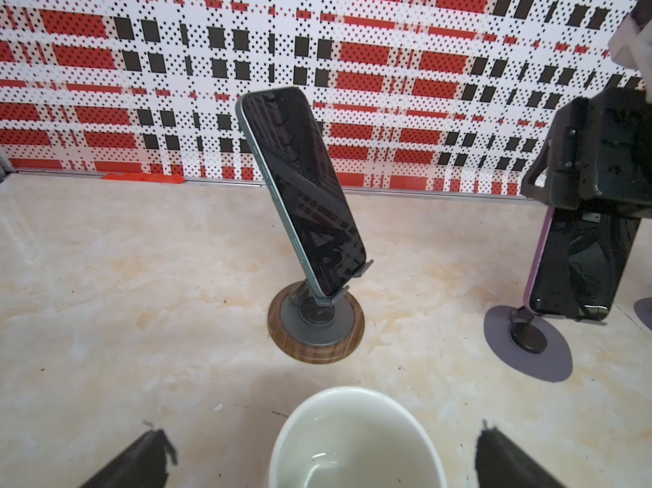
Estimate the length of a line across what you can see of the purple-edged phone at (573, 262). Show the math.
True size ≈ 6.9 cm
Edges: (536, 252), (622, 276)
Size in the image = sqrt((622 - 536)^2 + (276 - 252)^2) = 89 px
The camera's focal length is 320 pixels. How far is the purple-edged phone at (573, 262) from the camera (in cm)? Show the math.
Distance = focal length * true size / size in the image = 320 * 6.9 / 89 = 24.8 cm
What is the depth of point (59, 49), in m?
0.405
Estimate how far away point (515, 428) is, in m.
0.261
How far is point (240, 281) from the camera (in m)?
0.346
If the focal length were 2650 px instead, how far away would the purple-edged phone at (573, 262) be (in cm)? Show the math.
Distance = focal length * true size / size in the image = 2650 * 6.9 / 89 = 205.4 cm
